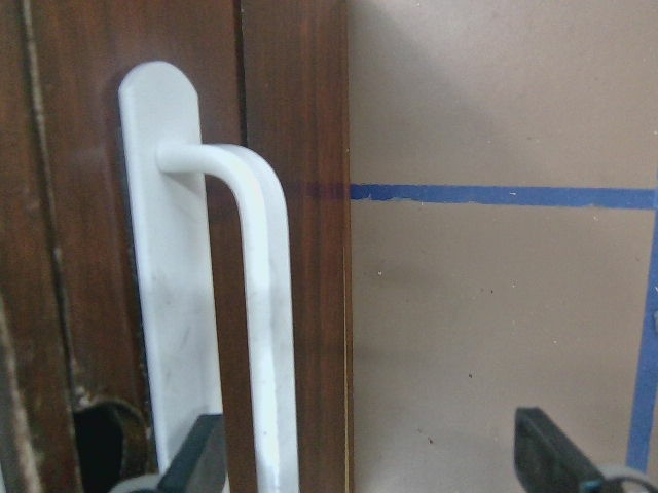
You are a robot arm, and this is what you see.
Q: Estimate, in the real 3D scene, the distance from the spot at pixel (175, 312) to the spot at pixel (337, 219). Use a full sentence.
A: The segment joining the spot at pixel (175, 312) and the spot at pixel (337, 219) has a length of 0.143m.
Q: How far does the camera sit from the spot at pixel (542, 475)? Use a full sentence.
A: From the lens, the spot at pixel (542, 475) is about 0.127m away.
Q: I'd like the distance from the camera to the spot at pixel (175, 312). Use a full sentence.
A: In camera coordinates, the spot at pixel (175, 312) has a depth of 0.134m.
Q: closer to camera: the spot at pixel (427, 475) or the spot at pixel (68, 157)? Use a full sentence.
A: Between the spot at pixel (68, 157) and the spot at pixel (427, 475), the nearer to the camera turns out to be the spot at pixel (68, 157).
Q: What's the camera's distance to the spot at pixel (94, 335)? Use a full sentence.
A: The distance between the lens and the spot at pixel (94, 335) is 0.115m.
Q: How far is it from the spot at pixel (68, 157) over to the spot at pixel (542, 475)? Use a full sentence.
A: In the real scene, the spot at pixel (68, 157) and the spot at pixel (542, 475) are separated by 0.142m, point to point.
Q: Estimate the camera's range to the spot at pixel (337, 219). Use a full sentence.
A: The range from the camera to the spot at pixel (337, 219) is 0.266m.
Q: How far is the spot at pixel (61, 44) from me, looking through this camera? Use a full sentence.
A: The camera depth at the spot at pixel (61, 44) is 0.102m.
